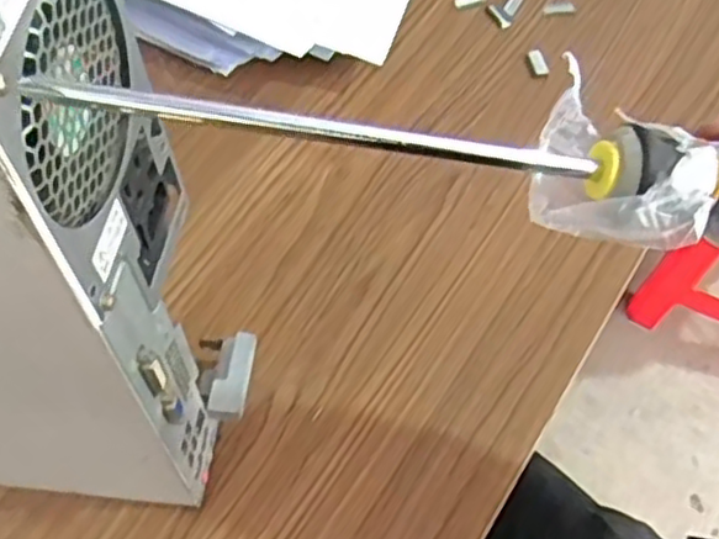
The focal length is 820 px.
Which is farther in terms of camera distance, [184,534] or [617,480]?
[617,480]

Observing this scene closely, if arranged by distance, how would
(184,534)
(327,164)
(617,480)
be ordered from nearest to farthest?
1. (184,534)
2. (327,164)
3. (617,480)

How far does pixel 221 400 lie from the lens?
430 millimetres

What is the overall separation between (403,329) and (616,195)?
0.939 feet

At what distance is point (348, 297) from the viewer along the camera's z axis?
0.507 metres

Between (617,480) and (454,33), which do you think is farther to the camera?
(617,480)

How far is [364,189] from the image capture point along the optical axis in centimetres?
54.2

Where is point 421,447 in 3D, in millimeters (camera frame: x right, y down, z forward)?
(35, 100, 457)

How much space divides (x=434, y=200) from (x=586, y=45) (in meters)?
0.191

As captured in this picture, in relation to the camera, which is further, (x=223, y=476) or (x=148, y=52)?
(x=148, y=52)

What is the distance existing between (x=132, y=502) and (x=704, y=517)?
3.094ft

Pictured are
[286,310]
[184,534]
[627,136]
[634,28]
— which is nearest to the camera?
[627,136]

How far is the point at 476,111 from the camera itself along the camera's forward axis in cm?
57.6

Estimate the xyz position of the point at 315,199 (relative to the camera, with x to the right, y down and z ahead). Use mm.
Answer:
(-29, -46, 542)

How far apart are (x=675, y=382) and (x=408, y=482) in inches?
35.13

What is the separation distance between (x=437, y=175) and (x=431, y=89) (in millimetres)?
69

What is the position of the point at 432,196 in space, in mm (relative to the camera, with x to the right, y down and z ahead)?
(48, -48, 535)

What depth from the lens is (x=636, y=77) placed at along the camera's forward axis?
0.613 metres

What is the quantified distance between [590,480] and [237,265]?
31.93 inches

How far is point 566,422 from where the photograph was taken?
1.179 meters

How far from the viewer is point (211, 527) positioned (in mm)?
435

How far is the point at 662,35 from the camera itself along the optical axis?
619mm

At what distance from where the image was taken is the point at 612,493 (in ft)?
3.740
